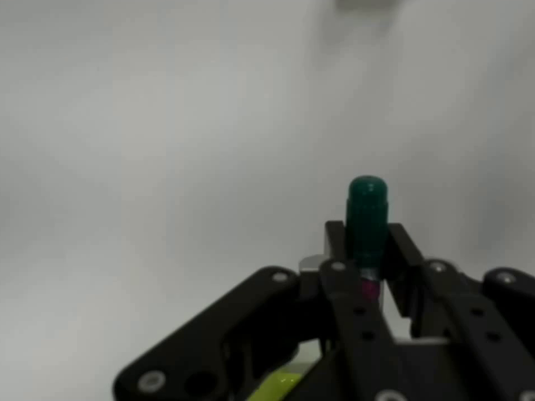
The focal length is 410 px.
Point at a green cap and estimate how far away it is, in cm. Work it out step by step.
Location: (366, 212)
Edge pixels: (364, 277), (368, 175)
Span in pixels = sqrt((368 - 364)^2 + (277 - 175)^2) = 102 px
Physical span: about 4.2 cm
Distance from the camera = focal length * physical span / span in pixels = 410 * 4.2 / 102 = 16.9 cm
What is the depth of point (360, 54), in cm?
23.4
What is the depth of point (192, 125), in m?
0.26
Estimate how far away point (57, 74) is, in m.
0.26
